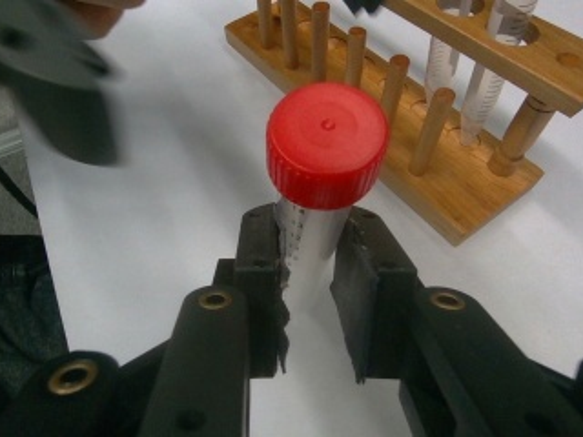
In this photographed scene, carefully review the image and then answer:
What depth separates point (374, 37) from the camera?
0.325m

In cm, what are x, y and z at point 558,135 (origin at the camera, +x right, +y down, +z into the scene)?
(17.1, -5.3, 26.3)

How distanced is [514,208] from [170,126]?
226 millimetres

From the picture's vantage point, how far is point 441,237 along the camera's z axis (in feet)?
0.742

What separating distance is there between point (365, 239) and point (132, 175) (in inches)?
8.29

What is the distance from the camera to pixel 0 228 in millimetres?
1043

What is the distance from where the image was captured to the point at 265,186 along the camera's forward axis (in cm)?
24.7

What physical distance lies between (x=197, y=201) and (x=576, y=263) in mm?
213

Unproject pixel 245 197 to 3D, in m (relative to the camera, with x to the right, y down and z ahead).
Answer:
(-0.029, -0.013, 0.243)

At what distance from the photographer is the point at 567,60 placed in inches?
6.80

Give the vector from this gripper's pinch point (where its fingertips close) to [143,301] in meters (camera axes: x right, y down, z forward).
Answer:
(-0.082, 0.038, 0.095)

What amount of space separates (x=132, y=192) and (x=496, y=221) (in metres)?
0.219

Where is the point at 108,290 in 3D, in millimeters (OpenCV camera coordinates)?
(-100, 39, 211)

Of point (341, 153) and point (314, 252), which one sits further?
point (314, 252)

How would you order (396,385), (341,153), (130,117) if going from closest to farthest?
1. (341,153)
2. (396,385)
3. (130,117)

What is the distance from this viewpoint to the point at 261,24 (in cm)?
28.1

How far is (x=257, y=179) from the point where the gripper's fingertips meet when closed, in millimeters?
143

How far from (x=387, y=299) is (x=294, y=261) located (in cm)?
2.4

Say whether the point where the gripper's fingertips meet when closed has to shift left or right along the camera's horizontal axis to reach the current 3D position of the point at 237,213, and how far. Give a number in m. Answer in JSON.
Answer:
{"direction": "left", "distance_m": 0.035}

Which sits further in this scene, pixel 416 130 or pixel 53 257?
pixel 416 130

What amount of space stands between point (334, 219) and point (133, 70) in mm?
298

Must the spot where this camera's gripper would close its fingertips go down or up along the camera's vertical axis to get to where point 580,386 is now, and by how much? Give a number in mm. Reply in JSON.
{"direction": "down", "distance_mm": 17}

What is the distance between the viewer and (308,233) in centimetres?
7.8

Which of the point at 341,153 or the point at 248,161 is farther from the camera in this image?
the point at 248,161

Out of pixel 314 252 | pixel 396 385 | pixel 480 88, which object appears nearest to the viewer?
pixel 314 252

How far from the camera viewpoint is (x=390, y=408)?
181mm

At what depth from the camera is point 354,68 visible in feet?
0.735
